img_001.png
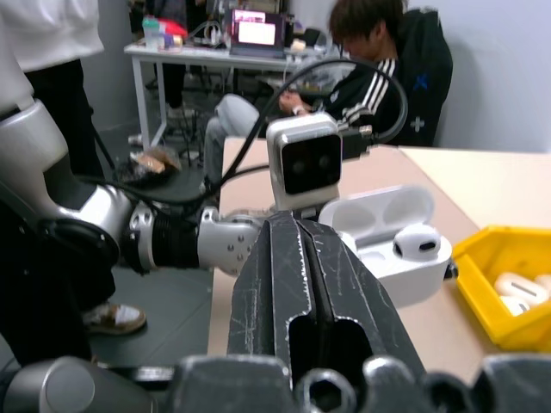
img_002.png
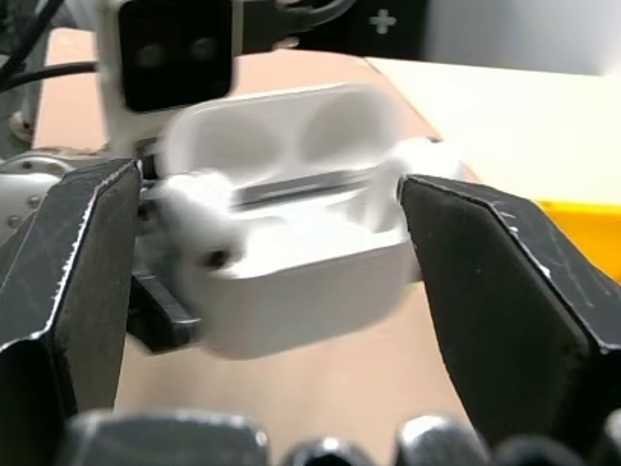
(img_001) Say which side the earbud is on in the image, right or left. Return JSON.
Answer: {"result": "right"}
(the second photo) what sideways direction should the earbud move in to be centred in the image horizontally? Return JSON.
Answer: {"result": "right"}
